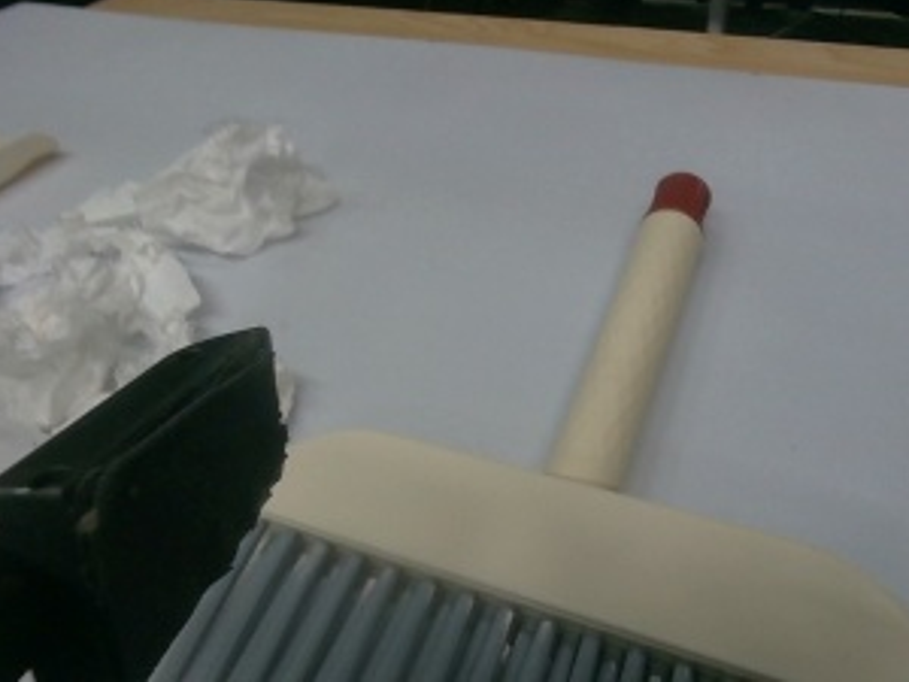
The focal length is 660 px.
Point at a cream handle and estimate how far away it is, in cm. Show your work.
Location: (619, 374)
Edges: (605, 318), (668, 341)
Size in the image = √((668 − 605)² + (341 − 318)²) = 67 px
Actual size ≈ 2.1 cm
Distance = focal length × actual size / size in the image = 660 × 2.1 / 67 = 20.7 cm
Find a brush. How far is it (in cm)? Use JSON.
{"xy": [437, 565], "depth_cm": 15.0}
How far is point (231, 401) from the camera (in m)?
0.07
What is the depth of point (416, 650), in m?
0.15
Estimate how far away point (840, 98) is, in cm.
32.8
